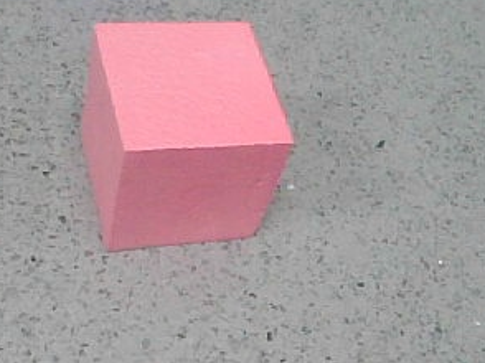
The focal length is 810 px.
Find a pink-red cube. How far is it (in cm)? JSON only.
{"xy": [187, 136], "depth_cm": 26.6}
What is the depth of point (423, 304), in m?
0.32
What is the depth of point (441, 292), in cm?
32.2
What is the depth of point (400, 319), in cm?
31.1
